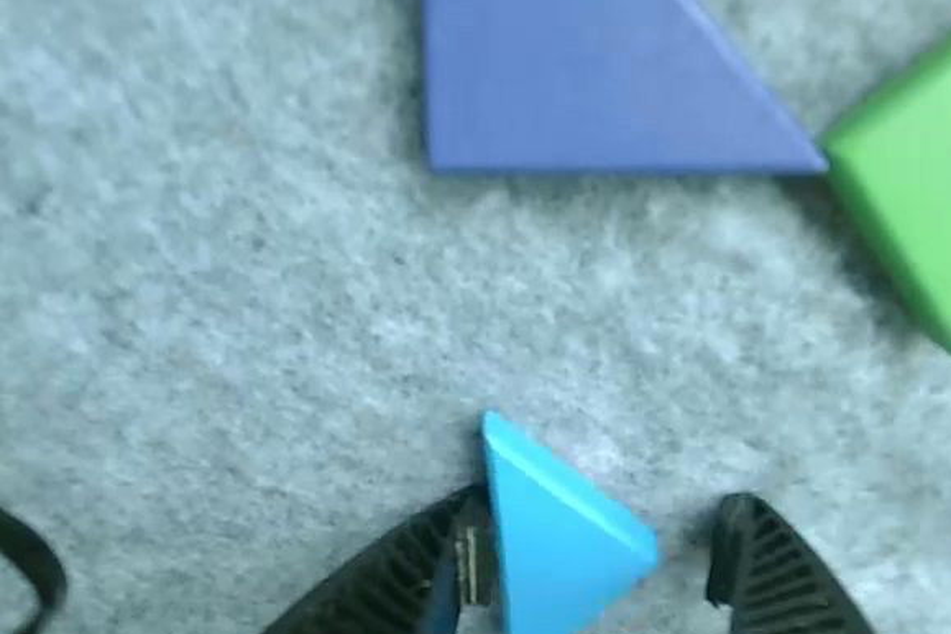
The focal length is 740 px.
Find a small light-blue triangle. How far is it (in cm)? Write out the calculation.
Location: (557, 552)
Edge pixels: (497, 547), (649, 530)
Size in pixels = √((649 - 497)² + (547 - 530)²) = 153 px
Real size ≈ 2.4 cm
Depth = focal length · real size / size in pixels = 740 · 2.4 / 153 = 11.6 cm
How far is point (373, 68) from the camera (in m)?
0.088
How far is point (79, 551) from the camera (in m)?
0.119
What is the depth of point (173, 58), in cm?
8.8
